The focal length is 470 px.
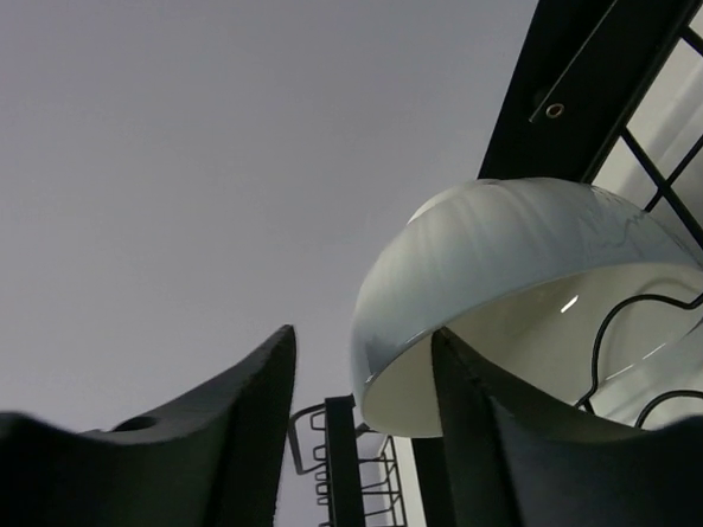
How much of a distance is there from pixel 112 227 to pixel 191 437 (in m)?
0.333

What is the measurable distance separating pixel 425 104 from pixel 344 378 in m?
0.373

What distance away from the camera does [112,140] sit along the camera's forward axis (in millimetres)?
298

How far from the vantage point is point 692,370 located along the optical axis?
0.496ft

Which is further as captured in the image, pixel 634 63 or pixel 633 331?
pixel 633 331

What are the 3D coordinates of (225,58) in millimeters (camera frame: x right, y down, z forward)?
(-69, -112, 258)

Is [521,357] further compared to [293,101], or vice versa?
[293,101]

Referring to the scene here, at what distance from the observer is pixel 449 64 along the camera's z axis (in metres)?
0.267

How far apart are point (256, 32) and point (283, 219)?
0.137 metres

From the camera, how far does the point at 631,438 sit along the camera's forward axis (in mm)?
41

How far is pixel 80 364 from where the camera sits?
20.28 inches

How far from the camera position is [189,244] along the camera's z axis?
368mm

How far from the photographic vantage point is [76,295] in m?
0.414

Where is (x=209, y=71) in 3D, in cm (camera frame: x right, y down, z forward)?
(-7.9, -10.7, 26.4)

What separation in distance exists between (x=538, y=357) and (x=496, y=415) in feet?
0.429

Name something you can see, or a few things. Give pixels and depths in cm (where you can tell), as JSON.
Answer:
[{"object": "white bowl", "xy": [515, 264], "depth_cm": 11.3}, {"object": "black wire dish rack", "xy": [586, 75]}]

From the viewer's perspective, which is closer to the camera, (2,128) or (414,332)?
(414,332)

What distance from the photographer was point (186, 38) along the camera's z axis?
0.817 ft
